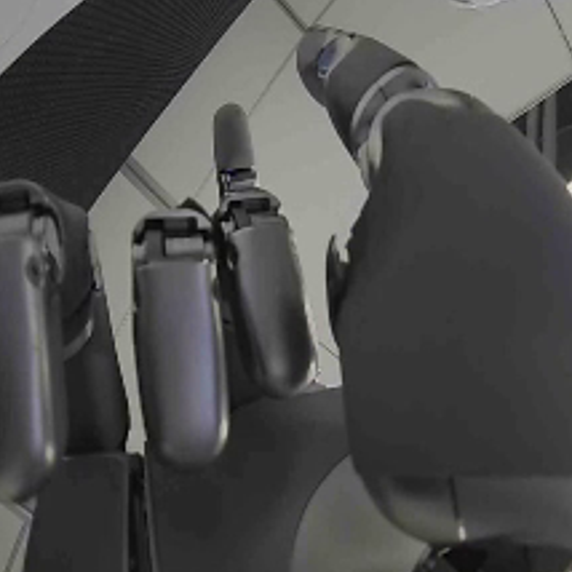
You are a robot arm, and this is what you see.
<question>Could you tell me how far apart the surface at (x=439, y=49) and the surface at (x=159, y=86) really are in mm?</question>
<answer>1114 millimeters.</answer>
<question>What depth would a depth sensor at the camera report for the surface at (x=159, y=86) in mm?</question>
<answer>675 millimeters.</answer>
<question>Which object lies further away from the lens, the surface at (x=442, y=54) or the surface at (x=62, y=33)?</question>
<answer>The surface at (x=442, y=54).</answer>
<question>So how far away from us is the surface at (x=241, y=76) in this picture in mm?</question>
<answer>1186 millimeters.</answer>
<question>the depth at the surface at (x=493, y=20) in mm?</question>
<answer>1090 millimeters.</answer>
